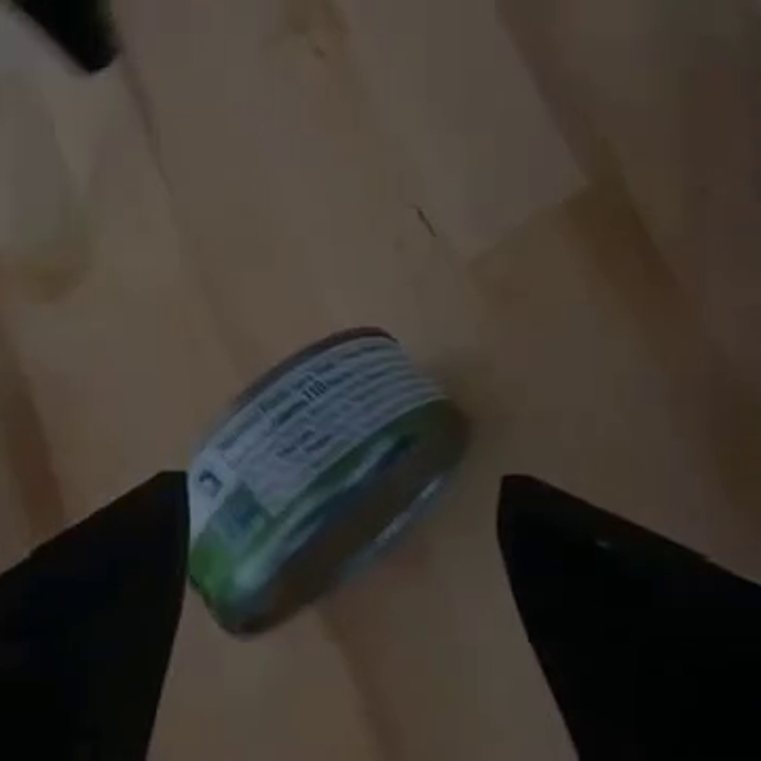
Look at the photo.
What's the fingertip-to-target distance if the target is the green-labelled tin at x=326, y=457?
about 0.032 metres
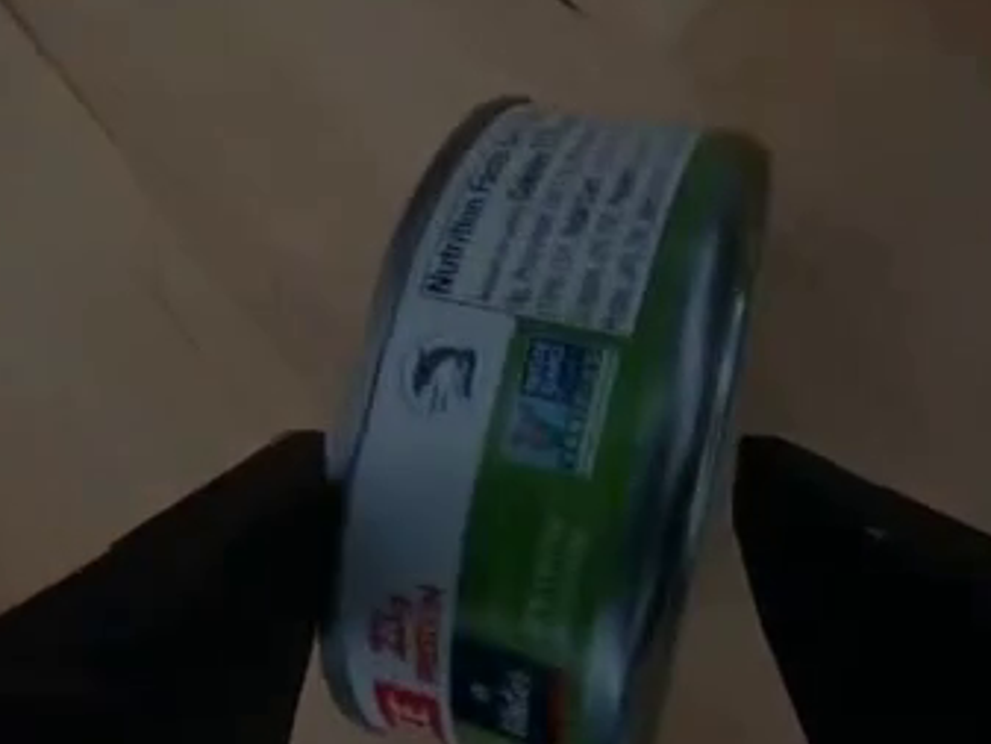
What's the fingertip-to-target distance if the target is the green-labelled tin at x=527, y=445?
about 0.026 metres
